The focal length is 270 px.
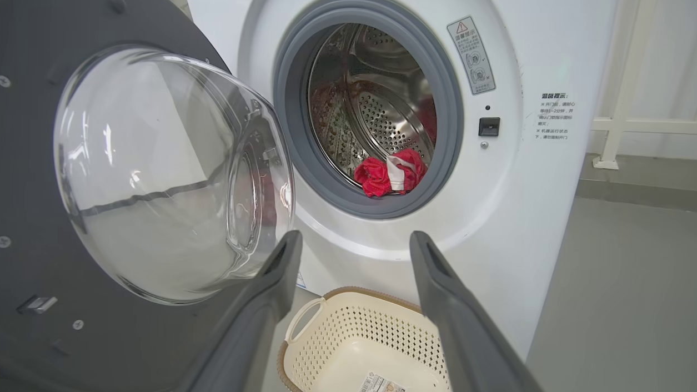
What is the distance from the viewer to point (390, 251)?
0.529 metres

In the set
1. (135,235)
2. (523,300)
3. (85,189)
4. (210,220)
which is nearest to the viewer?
(85,189)

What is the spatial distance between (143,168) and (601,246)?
1.087 meters

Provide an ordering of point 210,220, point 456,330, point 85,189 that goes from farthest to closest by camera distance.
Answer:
point 210,220 > point 85,189 > point 456,330

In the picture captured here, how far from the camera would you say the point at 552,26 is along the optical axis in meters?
0.258

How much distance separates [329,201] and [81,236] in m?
0.401

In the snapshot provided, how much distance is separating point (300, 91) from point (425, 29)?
10.92 inches

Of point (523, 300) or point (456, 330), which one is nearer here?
point (456, 330)

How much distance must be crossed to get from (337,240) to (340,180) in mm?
135

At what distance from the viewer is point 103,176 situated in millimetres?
224

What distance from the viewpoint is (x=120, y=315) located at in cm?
22.6

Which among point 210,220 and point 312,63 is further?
point 312,63

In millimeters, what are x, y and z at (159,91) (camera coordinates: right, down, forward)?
(-193, -106, 280)

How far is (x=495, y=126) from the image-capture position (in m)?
0.339

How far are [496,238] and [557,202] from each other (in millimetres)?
90

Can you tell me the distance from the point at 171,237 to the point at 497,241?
0.407 metres

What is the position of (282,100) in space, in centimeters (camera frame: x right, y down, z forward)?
(-12.1, -17.4, 51.2)

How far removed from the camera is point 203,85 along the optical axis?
318 mm

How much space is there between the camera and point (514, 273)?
0.388 metres

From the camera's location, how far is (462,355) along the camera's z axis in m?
0.060

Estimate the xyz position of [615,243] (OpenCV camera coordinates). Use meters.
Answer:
(0.795, 0.139, 0.775)

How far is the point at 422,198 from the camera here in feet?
1.434

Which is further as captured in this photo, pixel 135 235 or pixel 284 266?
pixel 135 235
